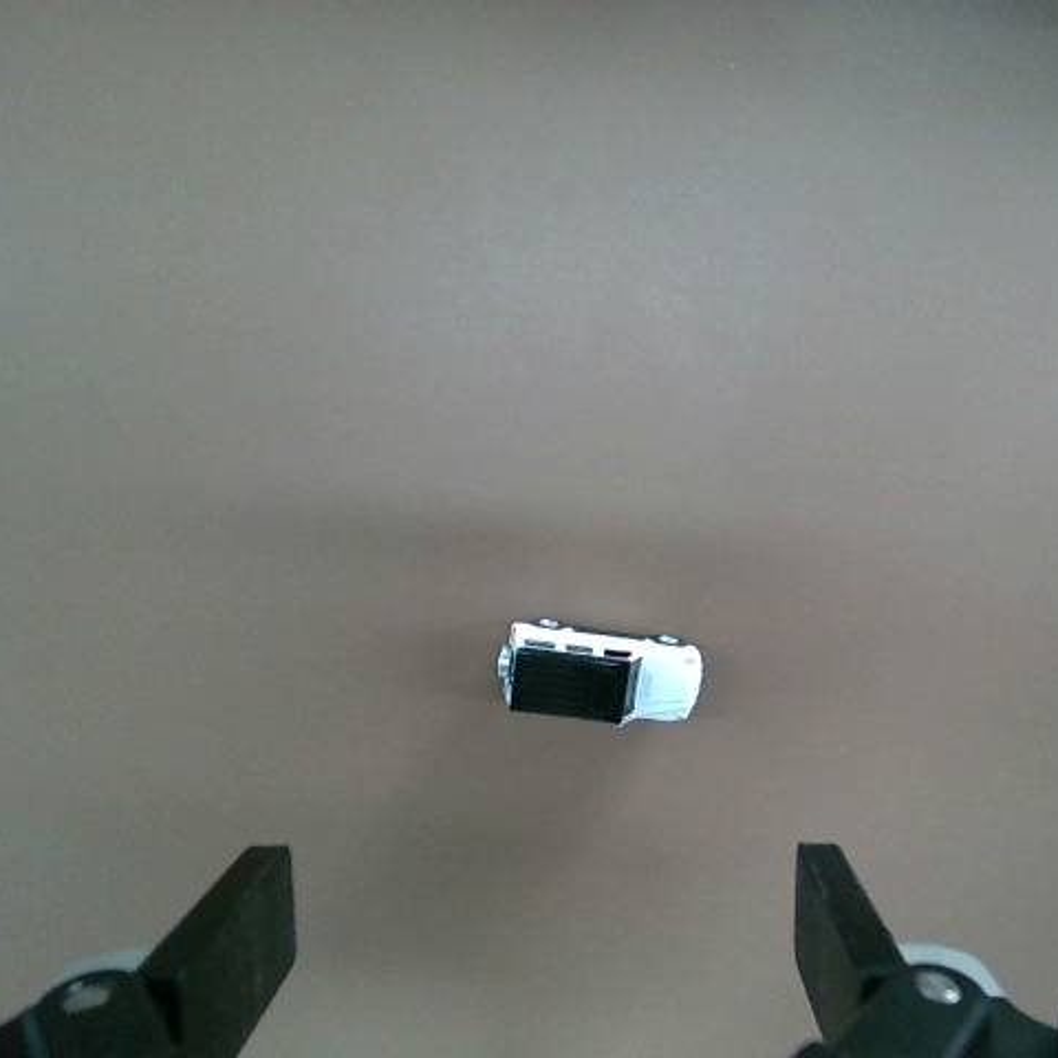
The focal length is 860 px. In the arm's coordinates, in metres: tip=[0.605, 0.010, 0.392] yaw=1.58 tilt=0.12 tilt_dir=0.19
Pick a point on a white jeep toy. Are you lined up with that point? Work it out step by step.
White jeep toy: pixel (598, 677)
Where the gripper would land: (569, 507)
Offset right in the image ≈ 0.015 m
Offset up in the image ≈ -0.088 m
Image right, in the arm's axes = (cos(yaw), sin(yaw)) = (cos(1.58), sin(1.58)) = (-0.009, 1.000)
Image up, in the arm's axes = (-sin(yaw), cos(yaw)) = (-1.000, -0.009)
Move = offset right * image right + offset up * image up = 0.015 * (-0.009, 1.000) + (-0.088) * (-1.000, -0.009) = (0.088, 0.016) m
New position = tip + move = (0.605, 0.010) + (0.088, 0.016) = (0.693, 0.026) m
Distance to move = sqrt(0.088^2 + 0.016^2) = 0.089 m
Lined up (within 0.02 m)? 0.089 >= 0.02, so no
